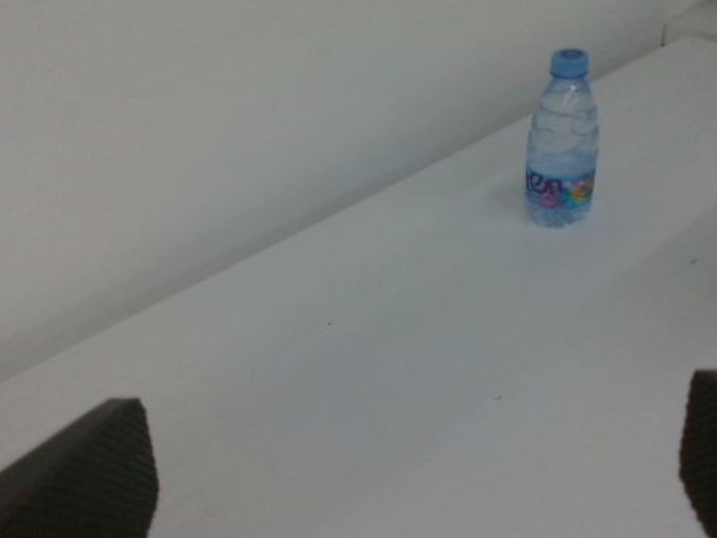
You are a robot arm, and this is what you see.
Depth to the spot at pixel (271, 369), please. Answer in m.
about 0.572 m
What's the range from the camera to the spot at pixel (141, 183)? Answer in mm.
about 638 mm
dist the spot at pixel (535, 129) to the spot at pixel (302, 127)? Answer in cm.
about 23.9 cm
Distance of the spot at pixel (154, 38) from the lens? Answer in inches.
about 22.9 in
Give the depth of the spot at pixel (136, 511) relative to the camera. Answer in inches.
about 4.5 in
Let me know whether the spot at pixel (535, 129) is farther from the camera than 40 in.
no
